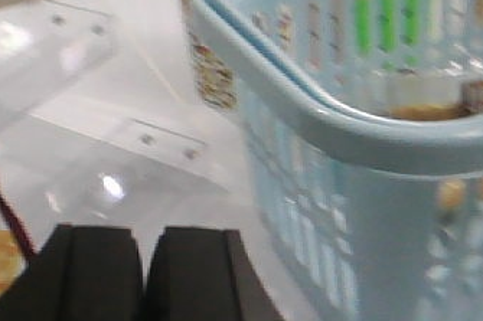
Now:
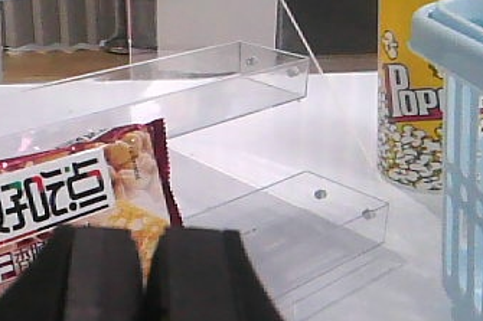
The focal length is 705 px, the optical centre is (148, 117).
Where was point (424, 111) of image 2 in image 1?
hidden
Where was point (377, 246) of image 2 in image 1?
[203, 181]
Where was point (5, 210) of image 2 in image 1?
out of view
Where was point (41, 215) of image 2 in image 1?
out of view
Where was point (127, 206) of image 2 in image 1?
out of view
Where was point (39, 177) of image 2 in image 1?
out of view
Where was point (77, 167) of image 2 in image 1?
out of view
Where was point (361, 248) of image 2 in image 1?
[190, 186]
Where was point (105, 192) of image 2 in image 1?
out of view
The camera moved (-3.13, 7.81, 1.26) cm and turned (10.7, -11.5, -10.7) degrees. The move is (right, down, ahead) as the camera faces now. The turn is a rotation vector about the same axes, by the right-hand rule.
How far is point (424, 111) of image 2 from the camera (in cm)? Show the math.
Match in image 1: hidden, so can't triangulate
Depth ≈ 57.8 cm
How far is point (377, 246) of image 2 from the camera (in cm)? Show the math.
Match in image 1: (203, 181)
Lens distortion: small
Corrected for the turn = (203, 181) rotated by (-10.7, 11.5, 10.7) degrees = (327, 346)
Shift in y = 346 - 246 = 100 px
Pixels from centre = 346 - 117 = 229 px
Depth = (focal length × move down - pixels from centre × move ahead) / shift = (705 × 7.81 - 229 × 1.26) / 100 = (5506.05 - 288.54) / 100 = 5217.51 / 100 = 52.2 cm
